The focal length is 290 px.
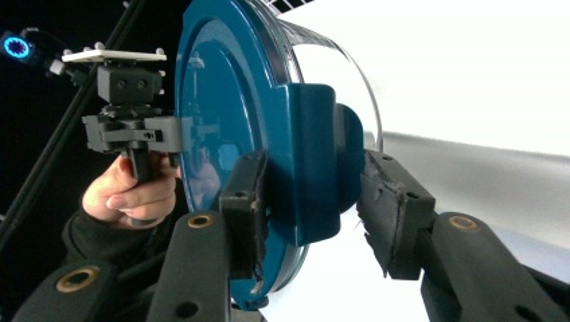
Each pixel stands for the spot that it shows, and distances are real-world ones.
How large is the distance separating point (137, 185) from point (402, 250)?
0.843 feet

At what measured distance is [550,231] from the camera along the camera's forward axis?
244 millimetres

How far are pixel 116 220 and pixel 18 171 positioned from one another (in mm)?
944

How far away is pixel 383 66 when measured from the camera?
48.4 cm

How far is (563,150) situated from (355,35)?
0.416 metres

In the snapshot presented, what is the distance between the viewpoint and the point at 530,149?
10.96 inches

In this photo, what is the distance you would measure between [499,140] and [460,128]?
44 millimetres

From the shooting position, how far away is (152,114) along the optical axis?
0.883ft

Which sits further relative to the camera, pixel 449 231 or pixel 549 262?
pixel 549 262

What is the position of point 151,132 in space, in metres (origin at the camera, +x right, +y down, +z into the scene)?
(-0.095, -0.020, 0.209)

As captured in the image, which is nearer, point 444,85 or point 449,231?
point 449,231

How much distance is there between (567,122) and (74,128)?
4.038 feet

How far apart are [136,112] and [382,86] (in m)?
0.359

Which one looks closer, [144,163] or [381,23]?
[144,163]

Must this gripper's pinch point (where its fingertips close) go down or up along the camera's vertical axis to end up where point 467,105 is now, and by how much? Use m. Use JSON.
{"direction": "up", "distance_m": 0.072}

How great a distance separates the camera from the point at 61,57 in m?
0.966

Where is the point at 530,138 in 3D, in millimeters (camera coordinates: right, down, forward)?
(239, -21, 282)

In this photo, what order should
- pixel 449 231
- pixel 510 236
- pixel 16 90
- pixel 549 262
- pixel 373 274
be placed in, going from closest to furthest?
pixel 449 231 < pixel 549 262 < pixel 510 236 < pixel 373 274 < pixel 16 90

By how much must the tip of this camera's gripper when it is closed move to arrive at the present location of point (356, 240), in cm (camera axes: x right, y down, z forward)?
(8.8, 10.1, 28.0)

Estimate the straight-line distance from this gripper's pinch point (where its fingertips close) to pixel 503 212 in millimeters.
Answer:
259

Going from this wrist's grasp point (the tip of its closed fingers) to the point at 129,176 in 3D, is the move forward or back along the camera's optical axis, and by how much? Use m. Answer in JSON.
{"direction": "forward", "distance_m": 0.141}

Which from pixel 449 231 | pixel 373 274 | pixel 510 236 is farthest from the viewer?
pixel 373 274

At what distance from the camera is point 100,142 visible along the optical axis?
23.2cm

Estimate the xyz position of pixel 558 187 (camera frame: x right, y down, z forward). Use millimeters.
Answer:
(238, 23, 252)

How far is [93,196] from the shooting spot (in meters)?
0.284

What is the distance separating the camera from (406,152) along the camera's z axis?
0.377 meters

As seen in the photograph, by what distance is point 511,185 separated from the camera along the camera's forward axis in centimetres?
27.8
